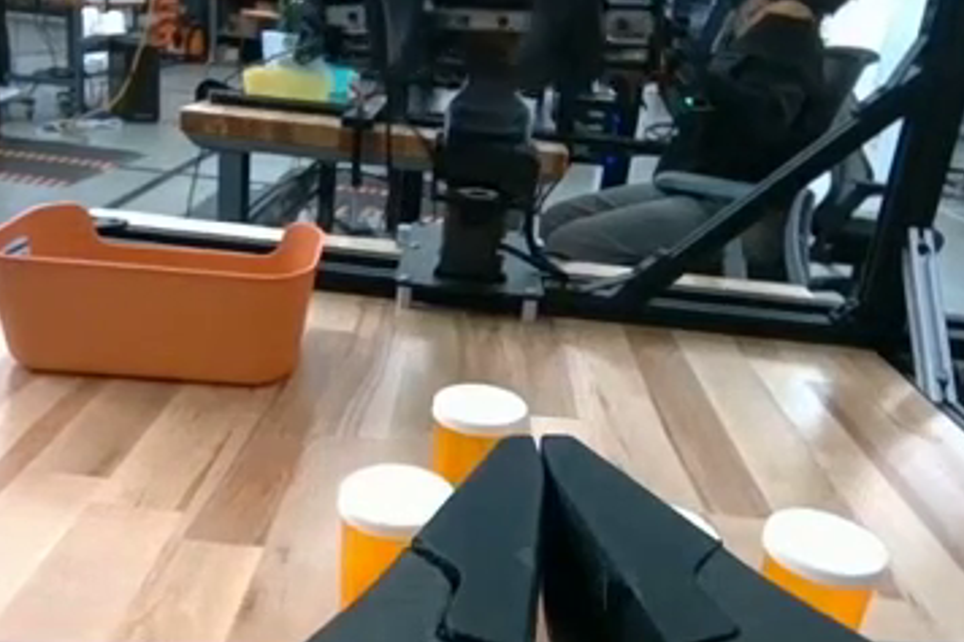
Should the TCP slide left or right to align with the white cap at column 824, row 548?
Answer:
right
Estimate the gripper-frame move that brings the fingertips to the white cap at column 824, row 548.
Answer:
12.2 centimetres to the right, 13.6 centimetres down and 18.6 centimetres forward
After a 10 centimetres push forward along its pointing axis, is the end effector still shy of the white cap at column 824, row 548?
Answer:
Yes
